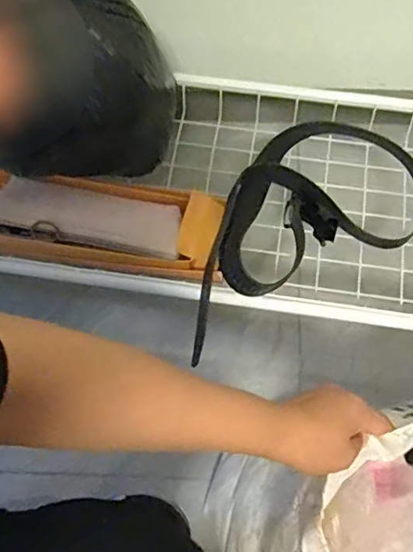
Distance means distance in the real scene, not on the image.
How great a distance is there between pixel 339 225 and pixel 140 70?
0.289 m

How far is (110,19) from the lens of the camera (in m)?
0.550

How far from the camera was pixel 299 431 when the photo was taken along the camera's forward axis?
1.363 ft

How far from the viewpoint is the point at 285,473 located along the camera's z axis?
0.590m

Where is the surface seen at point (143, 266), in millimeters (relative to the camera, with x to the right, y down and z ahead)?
(-70, -10, 625)

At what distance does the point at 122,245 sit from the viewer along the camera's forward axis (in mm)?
620

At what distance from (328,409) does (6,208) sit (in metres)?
0.412

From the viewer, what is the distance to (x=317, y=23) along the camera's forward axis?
33.31 inches

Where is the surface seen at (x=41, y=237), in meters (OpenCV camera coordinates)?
(-0.180, -0.041, 0.614)

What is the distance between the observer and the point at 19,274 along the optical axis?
0.647 m

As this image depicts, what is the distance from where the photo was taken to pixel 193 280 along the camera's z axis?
628mm

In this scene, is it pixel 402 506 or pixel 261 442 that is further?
pixel 402 506

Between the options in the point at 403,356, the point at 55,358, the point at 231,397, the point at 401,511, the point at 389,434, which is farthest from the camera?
the point at 403,356

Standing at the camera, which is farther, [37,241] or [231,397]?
[37,241]

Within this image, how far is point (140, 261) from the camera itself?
24.55 inches

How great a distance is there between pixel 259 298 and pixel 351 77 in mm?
522

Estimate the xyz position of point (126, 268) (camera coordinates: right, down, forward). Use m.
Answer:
(-0.090, -0.008, 0.628)

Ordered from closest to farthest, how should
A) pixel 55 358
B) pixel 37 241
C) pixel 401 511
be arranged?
pixel 55 358
pixel 401 511
pixel 37 241

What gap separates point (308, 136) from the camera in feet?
2.403

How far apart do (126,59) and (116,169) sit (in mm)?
143

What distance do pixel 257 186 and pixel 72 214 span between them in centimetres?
22.4

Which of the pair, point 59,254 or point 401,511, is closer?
point 401,511

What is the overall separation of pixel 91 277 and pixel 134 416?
0.299 metres
